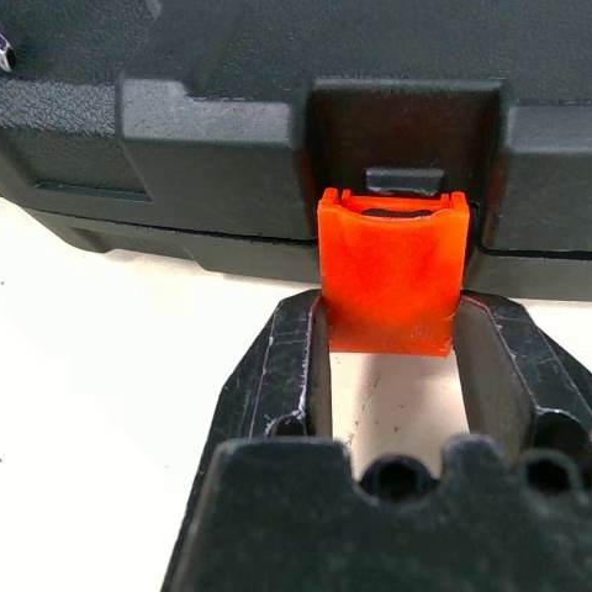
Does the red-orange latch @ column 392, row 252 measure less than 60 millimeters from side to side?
Yes
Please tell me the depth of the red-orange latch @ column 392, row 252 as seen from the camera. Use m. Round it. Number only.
0.09
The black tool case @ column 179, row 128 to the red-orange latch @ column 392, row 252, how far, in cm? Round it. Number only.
4
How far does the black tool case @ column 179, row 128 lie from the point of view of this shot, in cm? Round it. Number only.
8
